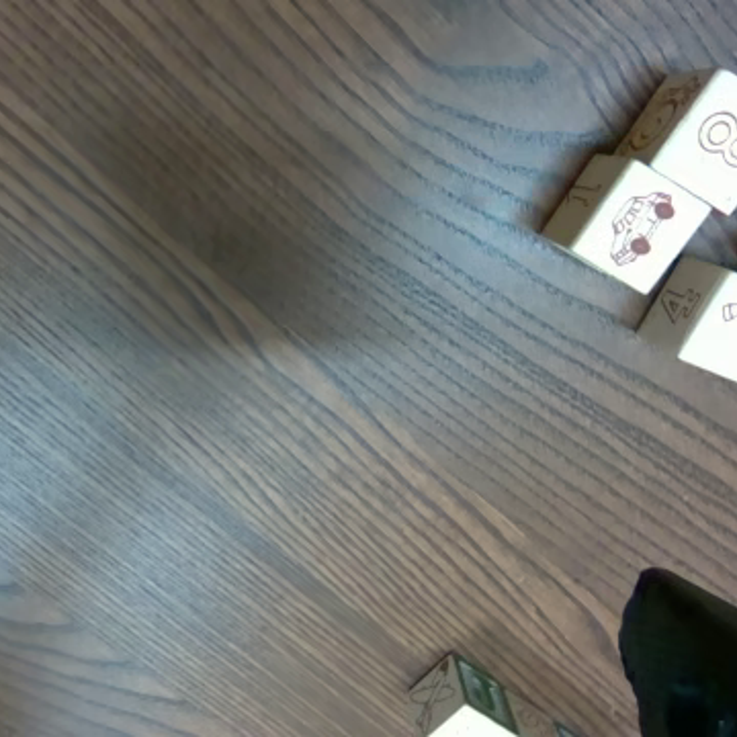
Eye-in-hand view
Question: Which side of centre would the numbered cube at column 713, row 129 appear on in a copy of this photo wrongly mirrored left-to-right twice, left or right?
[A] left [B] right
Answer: B

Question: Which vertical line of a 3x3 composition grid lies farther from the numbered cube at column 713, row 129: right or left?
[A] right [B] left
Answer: B

